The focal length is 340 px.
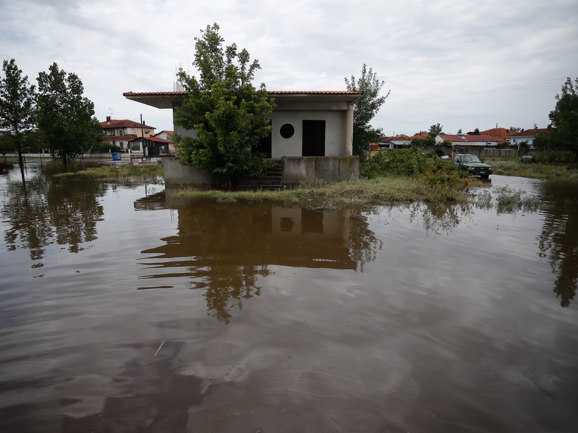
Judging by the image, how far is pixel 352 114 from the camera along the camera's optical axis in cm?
1657

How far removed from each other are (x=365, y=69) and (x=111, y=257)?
66.2ft

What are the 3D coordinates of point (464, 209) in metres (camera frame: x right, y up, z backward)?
(5.50, 0.23, -11.07)

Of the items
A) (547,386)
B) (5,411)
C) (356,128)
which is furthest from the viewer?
(356,128)

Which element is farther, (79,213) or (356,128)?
(356,128)

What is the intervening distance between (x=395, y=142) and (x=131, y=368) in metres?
68.7

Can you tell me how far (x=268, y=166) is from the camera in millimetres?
14647

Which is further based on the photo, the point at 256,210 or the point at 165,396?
the point at 256,210

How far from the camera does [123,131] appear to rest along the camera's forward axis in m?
59.7

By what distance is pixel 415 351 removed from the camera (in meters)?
3.57

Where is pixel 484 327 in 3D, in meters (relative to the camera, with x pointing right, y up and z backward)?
(2.24, -1.27, -4.07)

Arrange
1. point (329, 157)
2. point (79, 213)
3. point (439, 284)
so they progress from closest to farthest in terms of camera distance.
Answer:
point (439, 284) → point (79, 213) → point (329, 157)

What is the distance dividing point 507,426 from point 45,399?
373 centimetres

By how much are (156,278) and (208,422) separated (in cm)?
297

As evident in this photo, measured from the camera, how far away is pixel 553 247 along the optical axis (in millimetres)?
7151

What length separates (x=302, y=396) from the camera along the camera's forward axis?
292 centimetres

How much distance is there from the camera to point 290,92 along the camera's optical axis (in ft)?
48.6

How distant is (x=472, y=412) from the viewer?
9.34 feet

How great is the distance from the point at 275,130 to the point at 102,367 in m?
14.8

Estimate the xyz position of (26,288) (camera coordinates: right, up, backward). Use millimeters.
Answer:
(-3741, -1025, -4656)

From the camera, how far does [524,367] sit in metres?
3.42

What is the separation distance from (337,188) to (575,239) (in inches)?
285
